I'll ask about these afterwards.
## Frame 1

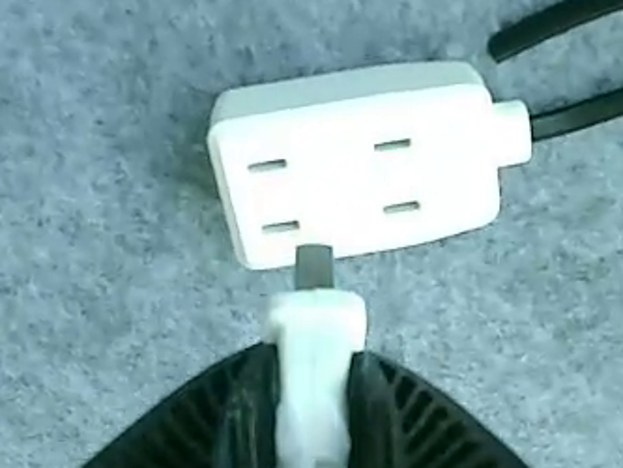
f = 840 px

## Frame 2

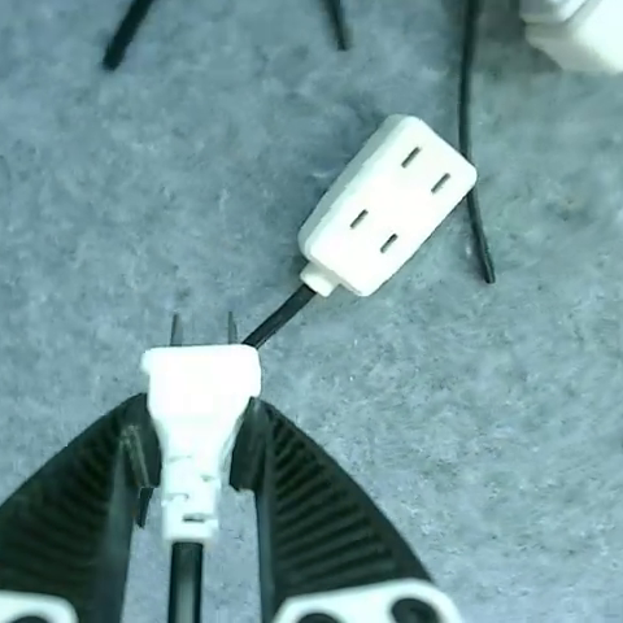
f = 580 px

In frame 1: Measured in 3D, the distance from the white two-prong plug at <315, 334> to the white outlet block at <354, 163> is 3.5 cm.
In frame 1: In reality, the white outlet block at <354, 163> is 3.4 cm wide.
